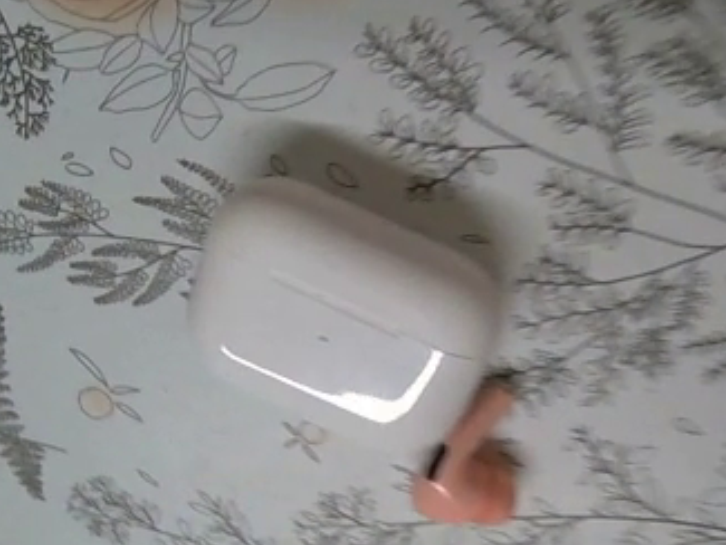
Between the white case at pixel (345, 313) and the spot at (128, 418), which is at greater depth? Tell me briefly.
The spot at (128, 418) lies farther out.
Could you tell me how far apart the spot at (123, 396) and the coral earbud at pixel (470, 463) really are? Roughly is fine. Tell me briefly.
~3 inches
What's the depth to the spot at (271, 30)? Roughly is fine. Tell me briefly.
Estimated at 7 inches.
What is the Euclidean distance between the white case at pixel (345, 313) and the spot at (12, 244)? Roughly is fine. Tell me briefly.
roughly 3 inches
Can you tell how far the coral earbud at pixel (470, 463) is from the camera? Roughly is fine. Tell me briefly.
7 inches or so.
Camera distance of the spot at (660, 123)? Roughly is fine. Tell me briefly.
About 6 inches from the camera.
